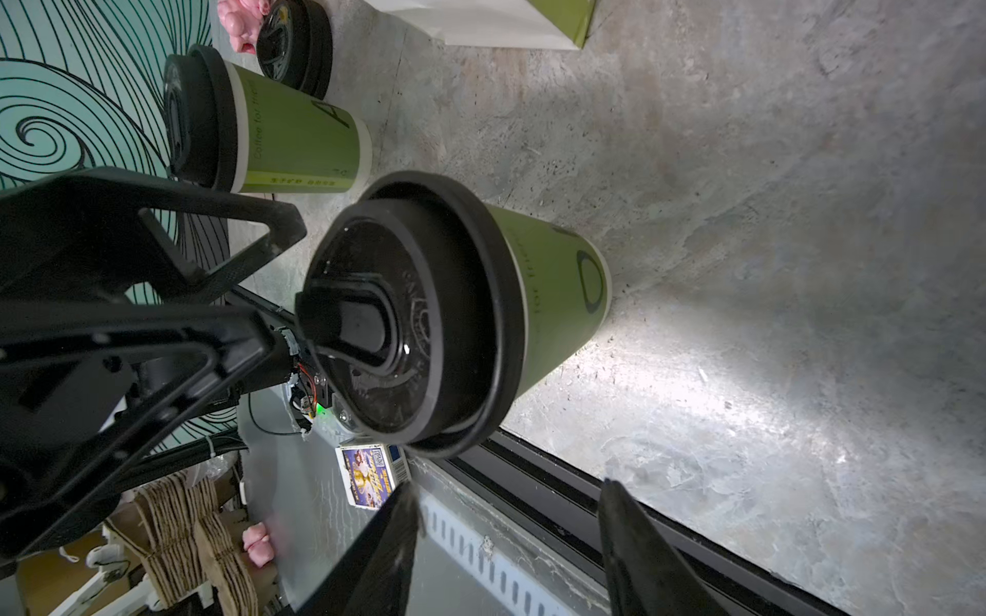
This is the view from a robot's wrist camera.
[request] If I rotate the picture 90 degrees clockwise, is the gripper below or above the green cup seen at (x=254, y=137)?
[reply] below
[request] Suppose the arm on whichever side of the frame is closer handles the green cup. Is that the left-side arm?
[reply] yes
